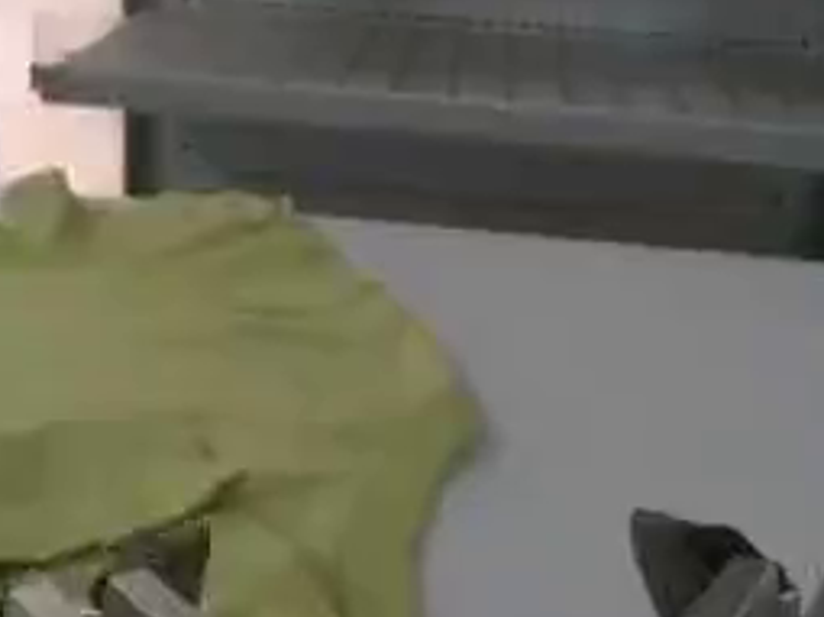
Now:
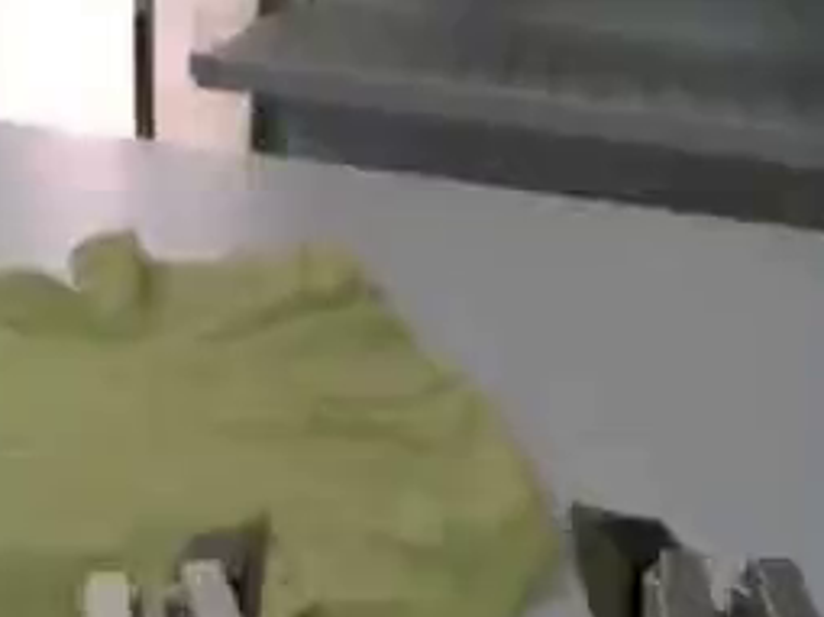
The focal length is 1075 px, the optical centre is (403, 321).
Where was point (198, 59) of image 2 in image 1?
[43, 71]
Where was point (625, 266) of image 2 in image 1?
[515, 333]
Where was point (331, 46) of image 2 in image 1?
[198, 49]
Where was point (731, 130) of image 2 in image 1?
[655, 126]
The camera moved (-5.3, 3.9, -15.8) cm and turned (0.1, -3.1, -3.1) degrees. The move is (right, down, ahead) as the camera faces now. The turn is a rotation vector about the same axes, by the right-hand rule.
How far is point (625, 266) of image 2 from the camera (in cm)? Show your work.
Match in image 1: (515, 333)
Lens distortion: small
With the camera's turn undone = (515, 333) rotated by (-0.1, 3.1, 3.1) degrees = (573, 343)
Parallax in y = 343 - 266 = 77 px
Pixels from centre = 343 - 321 = 22 px
Depth = (focal length · move down - pixels from centre · move ahead) / parallax = (1075 · 3.9 - 22 · (-15.8)) / 77 = (4192.5 - (-347.6)) / 77 = 4540.1 / 77 = 59.0 cm
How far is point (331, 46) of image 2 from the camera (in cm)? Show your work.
Match in image 1: (198, 49)
Lens distortion: small
With the camera's turn undone = (198, 49) rotated by (-0.1, 3.1, 3.1) degrees = (273, 44)
Parallax in x = 273 - 331 = -58 px
Pixels from centre = 273 - 403 = -130 px
Depth = (focal length · move right - pixels from centre · move ahead) / parallax = (1075 · (-5.3) - (-130) · (-15.8)) / (-58) = (-5697.5 - 2054) / (-58) = -7751.5 / (-58) = 133.6 cm
